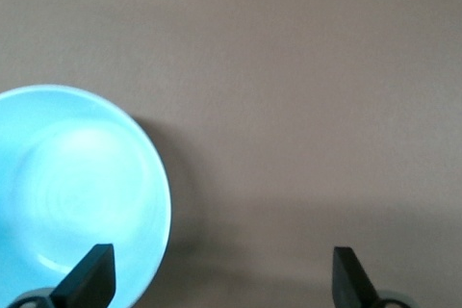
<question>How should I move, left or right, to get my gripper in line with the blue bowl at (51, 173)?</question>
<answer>left</answer>
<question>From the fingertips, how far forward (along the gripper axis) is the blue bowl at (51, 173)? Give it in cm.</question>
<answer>5.1</answer>
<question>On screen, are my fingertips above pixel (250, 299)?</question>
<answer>yes</answer>
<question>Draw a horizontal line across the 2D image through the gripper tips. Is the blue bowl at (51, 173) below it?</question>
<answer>no</answer>
